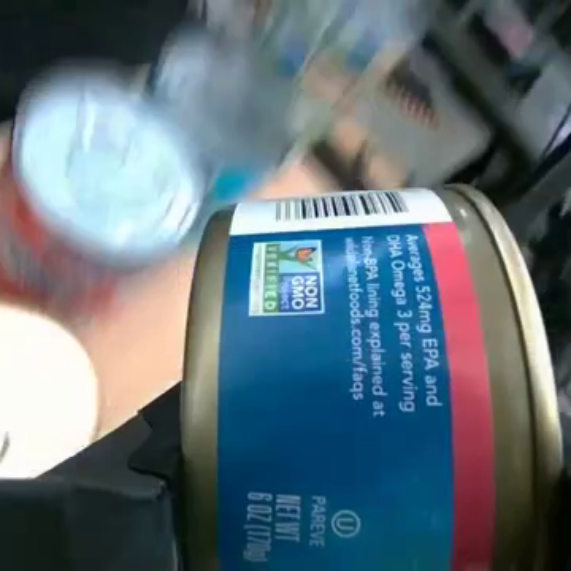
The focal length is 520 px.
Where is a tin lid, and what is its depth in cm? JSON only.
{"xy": [108, 168], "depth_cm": 22.6}
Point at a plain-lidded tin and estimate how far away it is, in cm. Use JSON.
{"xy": [371, 433], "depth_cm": 6.4}
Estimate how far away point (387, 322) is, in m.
0.07
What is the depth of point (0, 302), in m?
0.26
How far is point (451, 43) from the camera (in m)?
0.95
